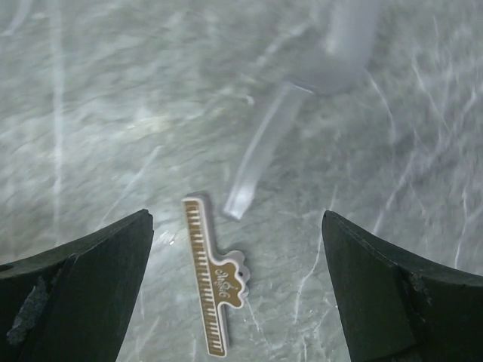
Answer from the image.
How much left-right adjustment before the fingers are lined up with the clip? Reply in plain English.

0.023 m to the left or so.

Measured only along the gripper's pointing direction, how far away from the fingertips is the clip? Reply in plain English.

0.012 m ahead.

